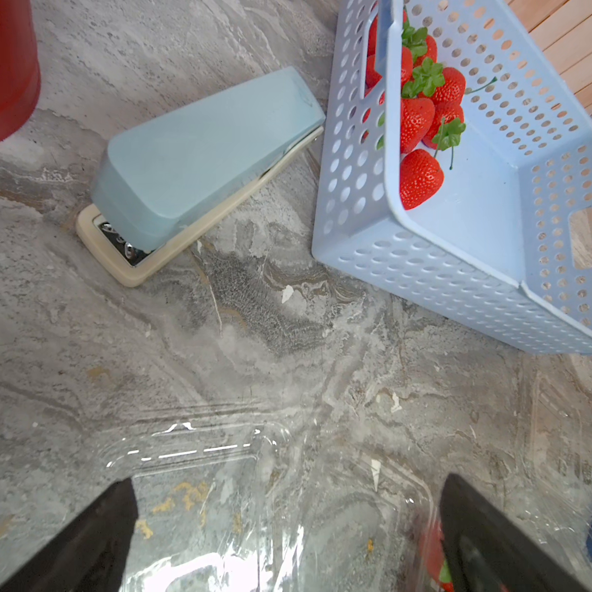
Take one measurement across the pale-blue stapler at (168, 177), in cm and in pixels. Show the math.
Actual size ≈ 14.2 cm
Edge pixels: (85, 245), (298, 72)
Size in the image = √((298 - 85)² + (245 - 72)²) = 274 px
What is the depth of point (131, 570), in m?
0.15
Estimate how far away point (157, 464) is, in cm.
16.0
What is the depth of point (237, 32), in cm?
23.1
